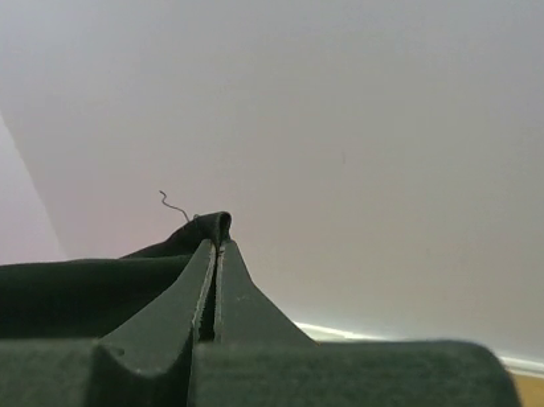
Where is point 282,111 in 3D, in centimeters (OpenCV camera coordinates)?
(1.5, -13.1, 73.7)

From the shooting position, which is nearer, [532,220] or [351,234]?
[532,220]

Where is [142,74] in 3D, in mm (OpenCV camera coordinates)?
(-204, -203, 798)

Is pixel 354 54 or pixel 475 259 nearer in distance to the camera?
pixel 354 54

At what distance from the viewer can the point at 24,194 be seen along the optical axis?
1.026m

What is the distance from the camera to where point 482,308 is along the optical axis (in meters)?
0.775

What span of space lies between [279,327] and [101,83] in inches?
32.79

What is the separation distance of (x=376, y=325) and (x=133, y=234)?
0.479 meters

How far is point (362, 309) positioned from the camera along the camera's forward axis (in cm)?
86.5

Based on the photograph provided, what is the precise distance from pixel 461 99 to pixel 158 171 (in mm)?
499

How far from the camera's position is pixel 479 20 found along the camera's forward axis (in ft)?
1.911

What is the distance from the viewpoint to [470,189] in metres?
0.689

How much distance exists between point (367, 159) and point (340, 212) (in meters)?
0.101

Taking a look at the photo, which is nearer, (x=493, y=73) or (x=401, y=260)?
(x=493, y=73)

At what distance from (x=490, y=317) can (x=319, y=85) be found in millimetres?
419

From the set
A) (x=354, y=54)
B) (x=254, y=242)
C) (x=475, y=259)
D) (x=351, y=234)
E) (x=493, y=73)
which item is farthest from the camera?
(x=254, y=242)

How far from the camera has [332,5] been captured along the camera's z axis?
635 mm

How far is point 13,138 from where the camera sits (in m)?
0.995

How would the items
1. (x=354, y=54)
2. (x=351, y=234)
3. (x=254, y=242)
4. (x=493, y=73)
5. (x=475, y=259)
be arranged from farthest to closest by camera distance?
(x=254, y=242)
(x=351, y=234)
(x=475, y=259)
(x=354, y=54)
(x=493, y=73)

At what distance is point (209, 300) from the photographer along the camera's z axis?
0.103m

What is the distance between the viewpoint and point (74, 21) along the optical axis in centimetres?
79.6

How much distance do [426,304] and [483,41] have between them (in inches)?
15.75

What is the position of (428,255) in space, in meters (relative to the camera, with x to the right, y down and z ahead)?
(0.224, 0.075, 0.765)
